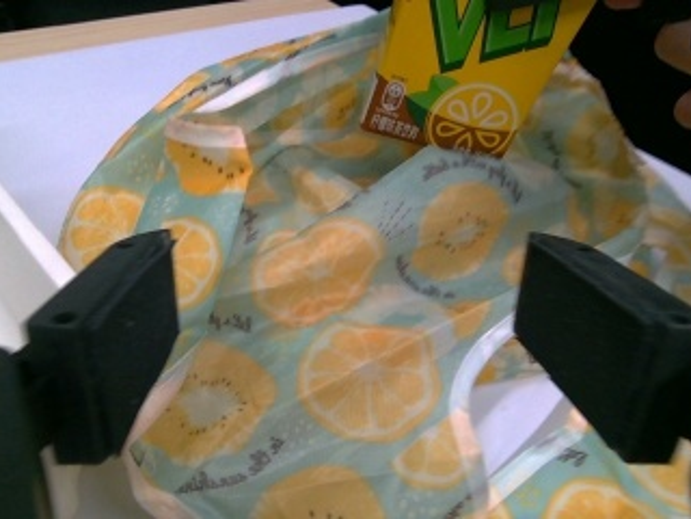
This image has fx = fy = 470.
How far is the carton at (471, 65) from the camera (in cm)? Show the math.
True size ≈ 6.6 cm
Edge pixels: (382, 50), (546, 78)
Size in pixels = √((546 - 382)² + (78 - 50)²) = 166 px
Depth = focal length · true size / size in pixels = 470 · 6.6 / 166 = 18.7 cm
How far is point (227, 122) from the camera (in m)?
0.208
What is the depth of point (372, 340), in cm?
17.1
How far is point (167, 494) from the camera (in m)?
0.131
